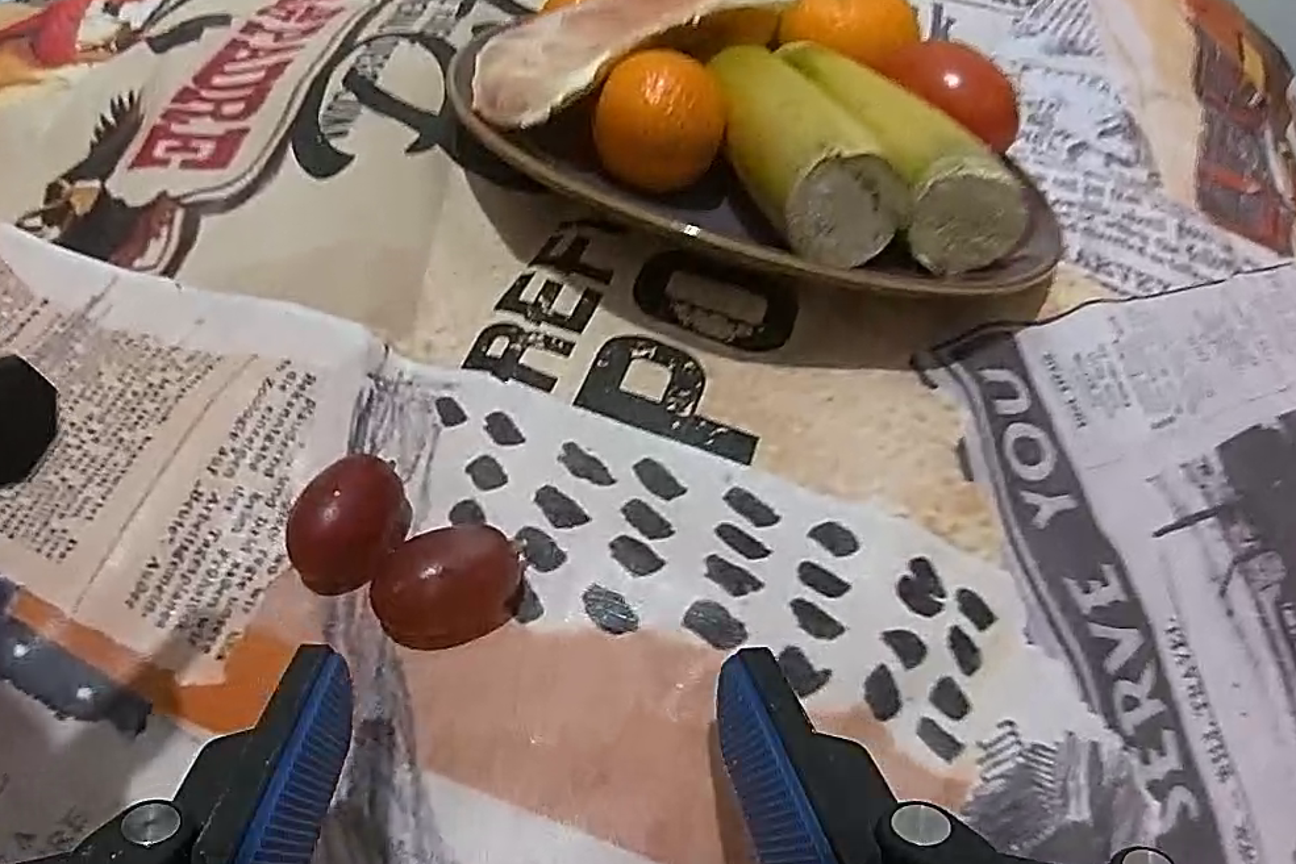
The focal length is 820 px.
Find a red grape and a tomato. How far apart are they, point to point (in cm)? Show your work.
Red grape: pixel (351, 516), depth ≈ 15.4 cm
Tomato: pixel (950, 76), depth ≈ 21.4 cm
Difference in the image plane ≈ 21.6 cm
Depth difference = 21.4 − 15.4 = 6.0 cm
Distance = √(difference in the image plane² + depth difference²) = √(21.6² + 6.0²) = 22.4 cm
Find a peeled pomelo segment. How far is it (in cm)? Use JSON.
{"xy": [541, 65], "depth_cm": 19.0}
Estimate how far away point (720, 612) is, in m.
0.150
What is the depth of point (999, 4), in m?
0.320
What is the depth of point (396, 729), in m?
0.141
